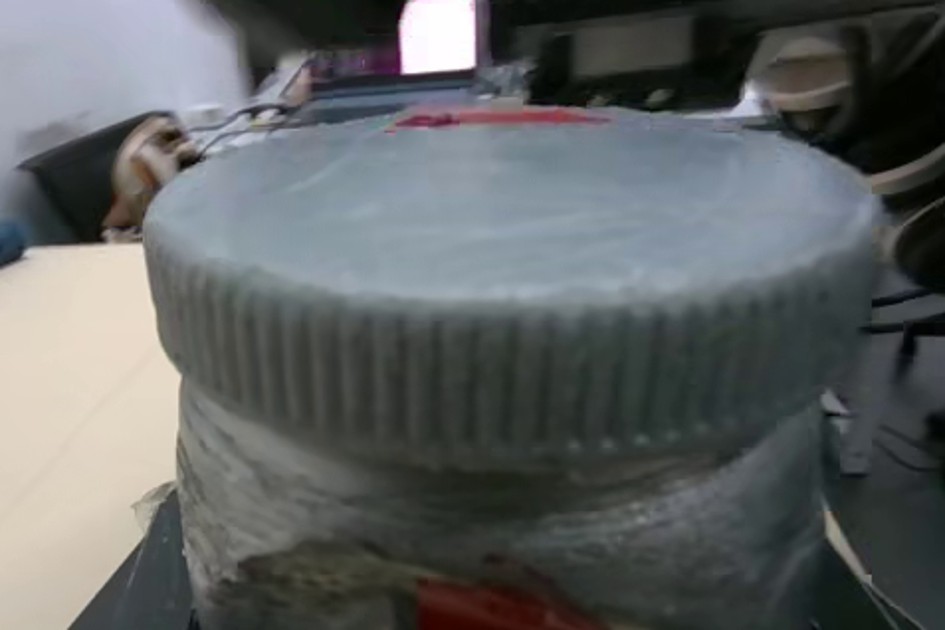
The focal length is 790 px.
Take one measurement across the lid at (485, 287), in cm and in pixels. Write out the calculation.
Physical size ≈ 5.1 cm
Edge pixels: (153, 287), (870, 287)
Size in the image = 870 - 153 = 717 px
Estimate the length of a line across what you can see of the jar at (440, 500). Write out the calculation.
Physical size ≈ 4.9 cm
Edge pixels: (181, 500), (819, 500)
Size in the image = 819 - 181 = 638 px
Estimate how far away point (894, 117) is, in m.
0.255
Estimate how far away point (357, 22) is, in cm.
9.4
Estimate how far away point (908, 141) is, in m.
0.258
